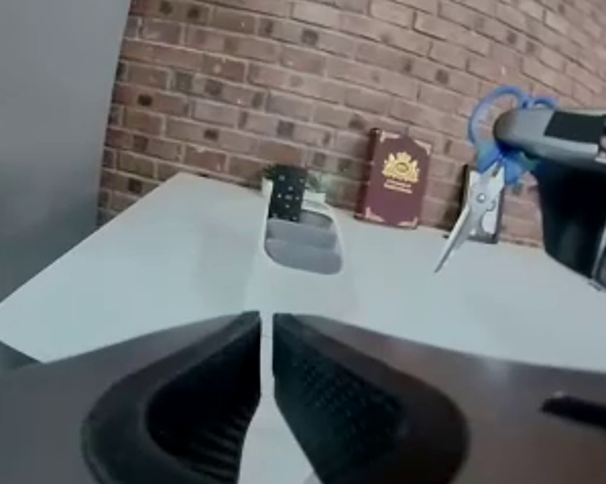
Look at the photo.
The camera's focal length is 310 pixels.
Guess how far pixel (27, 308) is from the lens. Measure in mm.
I'd estimate 228 millimeters.
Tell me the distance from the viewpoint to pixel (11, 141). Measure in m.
It's 0.316 meters away.
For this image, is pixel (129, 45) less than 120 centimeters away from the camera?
yes
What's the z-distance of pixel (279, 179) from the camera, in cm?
Maybe 35.8 centimeters.
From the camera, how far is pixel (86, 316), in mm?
Around 256 millimeters.
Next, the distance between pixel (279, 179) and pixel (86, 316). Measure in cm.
I'd say 25.3 centimeters.
